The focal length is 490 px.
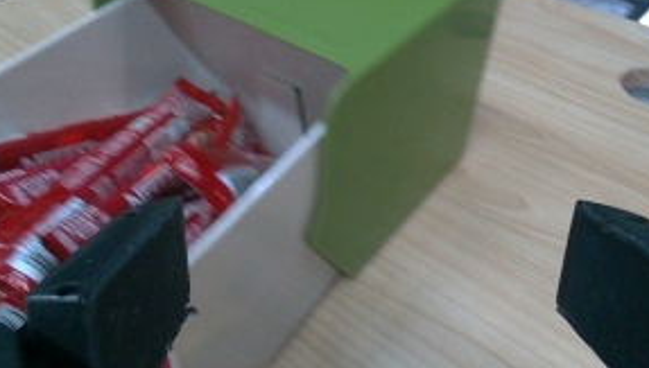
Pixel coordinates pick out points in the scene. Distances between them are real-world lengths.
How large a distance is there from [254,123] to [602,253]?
219 millimetres

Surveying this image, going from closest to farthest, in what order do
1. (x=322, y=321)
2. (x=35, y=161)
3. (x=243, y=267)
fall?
(x=243, y=267), (x=35, y=161), (x=322, y=321)

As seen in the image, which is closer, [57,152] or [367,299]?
[57,152]

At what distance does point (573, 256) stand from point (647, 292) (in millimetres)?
18

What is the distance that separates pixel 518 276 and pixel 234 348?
0.154 metres

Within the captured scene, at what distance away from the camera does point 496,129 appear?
33.4cm

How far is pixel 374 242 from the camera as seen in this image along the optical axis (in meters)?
0.256

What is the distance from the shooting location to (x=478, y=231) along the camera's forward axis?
276 mm

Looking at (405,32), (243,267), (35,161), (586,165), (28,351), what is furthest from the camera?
(586,165)

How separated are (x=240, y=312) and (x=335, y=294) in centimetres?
8.3

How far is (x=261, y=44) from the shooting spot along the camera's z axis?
23.8cm

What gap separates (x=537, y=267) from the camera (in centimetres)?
25.9

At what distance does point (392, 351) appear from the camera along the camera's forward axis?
0.751 ft

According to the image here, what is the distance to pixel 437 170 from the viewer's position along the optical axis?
0.285 meters

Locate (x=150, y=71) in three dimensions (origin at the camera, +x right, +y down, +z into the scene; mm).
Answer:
(-91, -59, 260)

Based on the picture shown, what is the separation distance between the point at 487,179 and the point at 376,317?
0.119m

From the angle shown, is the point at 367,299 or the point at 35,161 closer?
the point at 35,161

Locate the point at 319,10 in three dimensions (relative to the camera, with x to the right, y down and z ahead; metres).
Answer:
(-0.002, -0.069, 0.197)

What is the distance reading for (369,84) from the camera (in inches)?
6.90

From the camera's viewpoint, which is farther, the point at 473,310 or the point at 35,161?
the point at 473,310

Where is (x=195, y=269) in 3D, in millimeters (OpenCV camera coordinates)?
(-36, 24, 137)

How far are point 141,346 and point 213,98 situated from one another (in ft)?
0.670

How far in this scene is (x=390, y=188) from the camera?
0.237 metres
